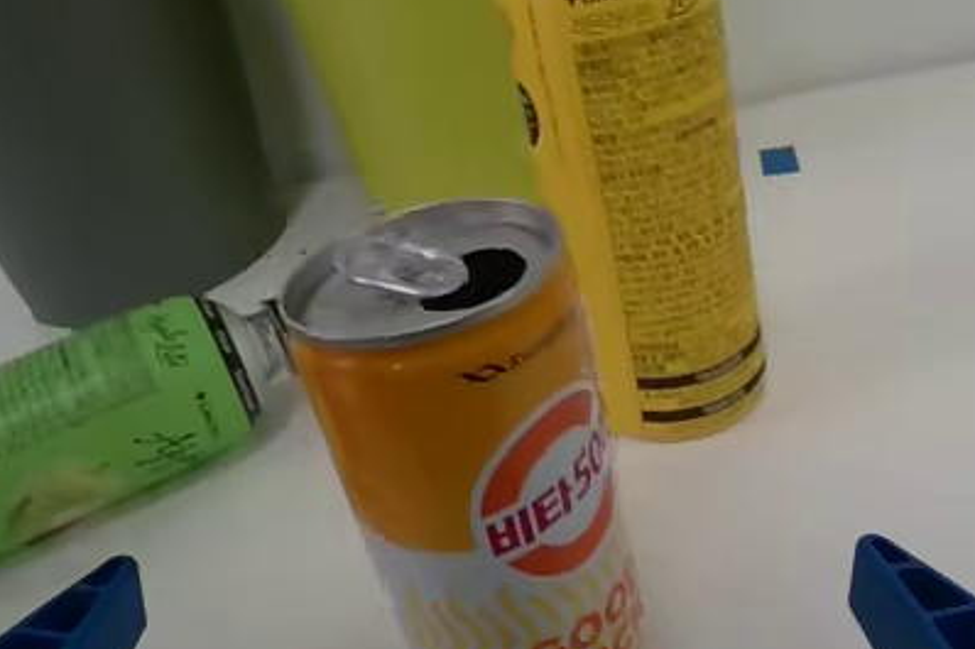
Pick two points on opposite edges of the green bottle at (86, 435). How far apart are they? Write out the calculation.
Physical size ~ 6.2 cm
Opposite edges: (45, 348), (117, 501)
Apparent size = sqrt((117 - 45)**2 + (501 - 348)**2) = 169 px
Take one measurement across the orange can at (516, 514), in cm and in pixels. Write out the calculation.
Physical size ~ 4.7 cm
Opposite edges: (373, 556), (612, 486)
Apparent size = sqrt((612 - 373)**2 + (556 - 486)**2) = 249 px
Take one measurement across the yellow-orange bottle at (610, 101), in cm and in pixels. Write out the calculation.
Physical size ~ 5.8 cm
Opposite edges: (529, 119), (725, 76)
Apparent size = sqrt((725 - 529)**2 + (119 - 76)**2) = 201 px
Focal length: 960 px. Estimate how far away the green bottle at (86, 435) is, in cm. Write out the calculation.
Depth = focal length * physical size / apparent size = 960 * 6.2 / 169 = 35.2 cm
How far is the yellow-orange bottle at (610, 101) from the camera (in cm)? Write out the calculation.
Depth = focal length * physical size / apparent size = 960 * 5.8 / 201 = 27.7 cm
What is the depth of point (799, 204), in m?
0.461
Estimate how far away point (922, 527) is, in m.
0.267
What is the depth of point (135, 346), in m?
0.348
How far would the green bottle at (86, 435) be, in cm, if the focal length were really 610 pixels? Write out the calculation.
Depth = focal length * physical size / apparent size = 610 * 6.2 / 169 = 22.4 cm
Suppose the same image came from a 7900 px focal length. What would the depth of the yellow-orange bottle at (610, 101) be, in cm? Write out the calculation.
Depth = focal length * physical size / apparent size = 7900 * 5.8 / 201 = 228.0 cm
